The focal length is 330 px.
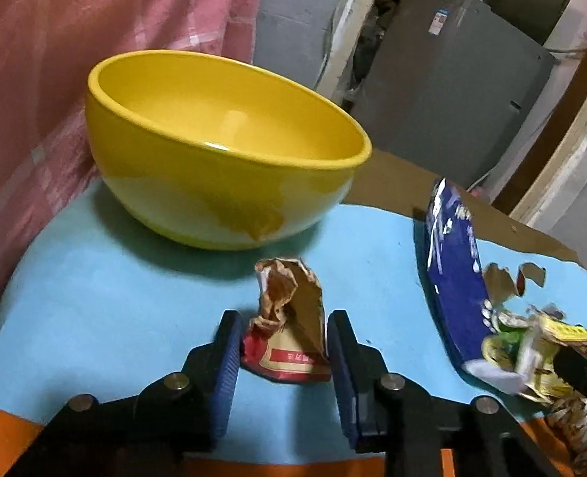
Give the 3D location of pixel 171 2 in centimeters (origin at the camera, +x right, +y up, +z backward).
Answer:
(-9.3, 18.3, -18.8)

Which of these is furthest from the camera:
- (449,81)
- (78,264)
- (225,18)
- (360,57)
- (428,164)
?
(360,57)

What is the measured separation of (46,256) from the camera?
119 millimetres

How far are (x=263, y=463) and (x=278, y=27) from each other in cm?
62.0

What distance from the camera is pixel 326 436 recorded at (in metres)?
0.109

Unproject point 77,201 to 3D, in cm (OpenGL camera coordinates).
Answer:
(-12.1, 2.1, -15.1)

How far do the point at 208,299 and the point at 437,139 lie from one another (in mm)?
1155

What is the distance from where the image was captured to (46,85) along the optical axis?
0.101 meters

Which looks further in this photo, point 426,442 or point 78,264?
point 78,264

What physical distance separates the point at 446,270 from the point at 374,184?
0.304 ft

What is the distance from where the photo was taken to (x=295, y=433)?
0.350 feet

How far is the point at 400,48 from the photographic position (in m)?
1.056

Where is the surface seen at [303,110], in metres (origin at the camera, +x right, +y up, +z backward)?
(0.007, 0.084, -0.200)

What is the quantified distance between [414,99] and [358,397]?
3.579 feet

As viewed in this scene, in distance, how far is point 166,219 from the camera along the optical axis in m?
0.126

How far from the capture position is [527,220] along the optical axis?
812 mm

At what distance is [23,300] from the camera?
100 millimetres

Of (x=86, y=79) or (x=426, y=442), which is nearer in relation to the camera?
(x=426, y=442)

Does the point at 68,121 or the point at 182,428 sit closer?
the point at 182,428

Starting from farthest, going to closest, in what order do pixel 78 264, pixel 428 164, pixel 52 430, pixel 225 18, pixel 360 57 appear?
1. pixel 360 57
2. pixel 428 164
3. pixel 225 18
4. pixel 78 264
5. pixel 52 430

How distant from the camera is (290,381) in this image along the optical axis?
12.2 cm

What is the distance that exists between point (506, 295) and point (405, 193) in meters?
0.114

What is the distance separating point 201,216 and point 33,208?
0.322 feet
